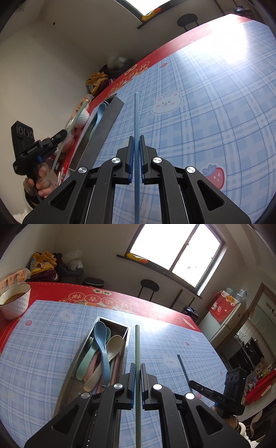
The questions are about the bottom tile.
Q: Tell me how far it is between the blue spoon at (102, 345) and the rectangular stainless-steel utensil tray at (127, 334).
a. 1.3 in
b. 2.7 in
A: b
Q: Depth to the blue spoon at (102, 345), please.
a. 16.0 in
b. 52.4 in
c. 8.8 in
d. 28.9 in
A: c
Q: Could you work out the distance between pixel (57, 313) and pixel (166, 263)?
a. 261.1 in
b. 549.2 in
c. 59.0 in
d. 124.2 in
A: c
